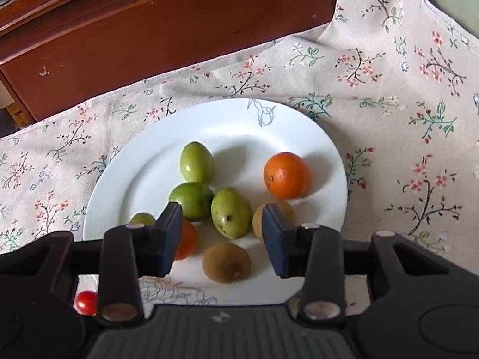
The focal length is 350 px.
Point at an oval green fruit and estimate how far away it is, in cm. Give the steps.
Location: (197, 164)
Edge pixels: (180, 160), (213, 163)
Span in pixels = √((213 - 180)² + (163 - 160)²) = 33 px
Physical span ≈ 2.5 cm
Distance = focal length · physical span / span in pixels = 350 · 2.5 / 33 = 26.5 cm
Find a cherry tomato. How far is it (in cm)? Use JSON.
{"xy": [84, 304], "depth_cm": 20.7}
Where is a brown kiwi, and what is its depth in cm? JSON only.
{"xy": [225, 262], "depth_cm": 19.4}
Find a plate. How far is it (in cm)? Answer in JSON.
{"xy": [241, 130], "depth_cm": 29.6}
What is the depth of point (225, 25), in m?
0.354
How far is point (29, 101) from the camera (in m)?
0.397
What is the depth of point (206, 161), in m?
0.260
